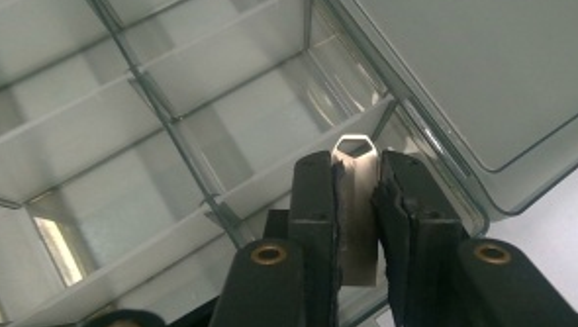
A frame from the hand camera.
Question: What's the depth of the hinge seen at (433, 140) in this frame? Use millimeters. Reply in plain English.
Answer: From the lens, the hinge seen at (433, 140) is about 129 mm away.

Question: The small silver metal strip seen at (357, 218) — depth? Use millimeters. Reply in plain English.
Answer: The camera sees the small silver metal strip seen at (357, 218) at a depth of 91 mm.

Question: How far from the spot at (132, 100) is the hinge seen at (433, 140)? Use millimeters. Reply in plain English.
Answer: distance from the hinge seen at (433, 140) to the spot at (132, 100) is roughly 98 mm

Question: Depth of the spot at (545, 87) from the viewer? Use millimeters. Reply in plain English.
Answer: By my estimate, the spot at (545, 87) is 174 mm from the camera.

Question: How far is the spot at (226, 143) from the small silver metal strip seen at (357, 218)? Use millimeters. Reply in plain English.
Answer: In the real scene, the spot at (226, 143) and the small silver metal strip seen at (357, 218) are separated by 89 mm, point to point.

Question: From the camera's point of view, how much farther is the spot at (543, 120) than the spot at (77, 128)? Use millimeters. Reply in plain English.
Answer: Relative to the spot at (77, 128), the spot at (543, 120) is further back by 30 mm.

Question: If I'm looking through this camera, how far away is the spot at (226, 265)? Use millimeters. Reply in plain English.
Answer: The spot at (226, 265) has a depth from the camera of 156 mm.

